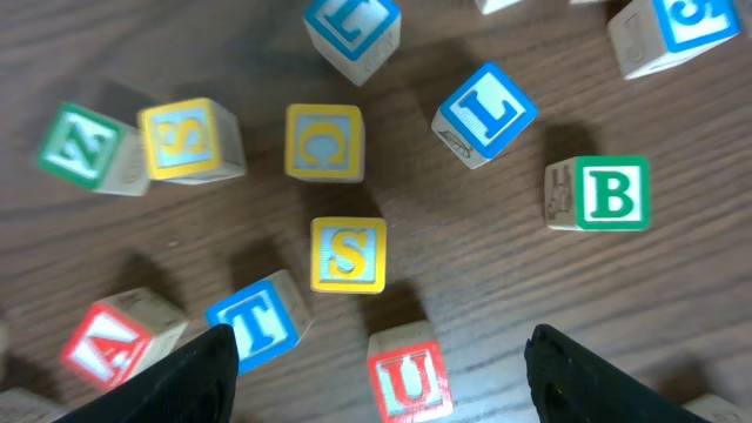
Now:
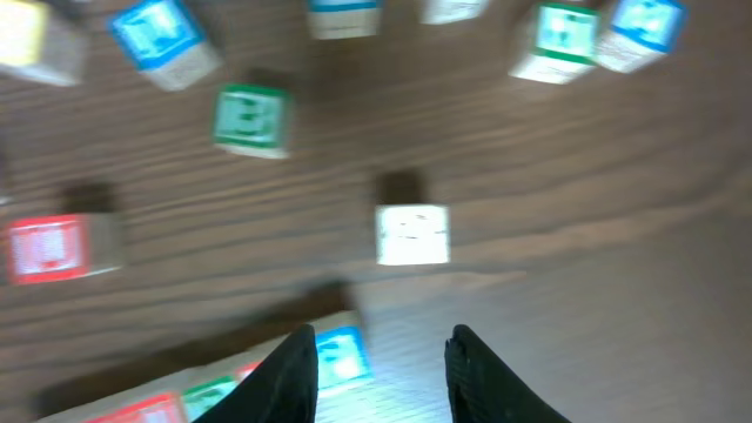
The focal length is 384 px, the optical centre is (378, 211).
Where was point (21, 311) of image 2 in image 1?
out of view
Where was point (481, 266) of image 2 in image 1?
out of view
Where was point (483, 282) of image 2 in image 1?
out of view
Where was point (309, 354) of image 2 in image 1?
on the gripper
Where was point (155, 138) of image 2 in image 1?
[458, 226]
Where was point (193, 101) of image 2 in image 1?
[493, 177]
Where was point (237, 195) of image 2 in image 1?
[560, 277]
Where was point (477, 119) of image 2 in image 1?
out of view
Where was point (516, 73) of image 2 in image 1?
out of view
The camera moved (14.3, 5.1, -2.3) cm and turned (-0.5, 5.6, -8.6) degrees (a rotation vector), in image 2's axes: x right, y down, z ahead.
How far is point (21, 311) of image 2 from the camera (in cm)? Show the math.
Match in image 1: out of view, so can't triangulate
Depth by eye: about 20.4 cm
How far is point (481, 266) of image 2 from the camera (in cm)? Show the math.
Match in image 1: out of view, so can't triangulate
Depth by eye: about 22.6 cm
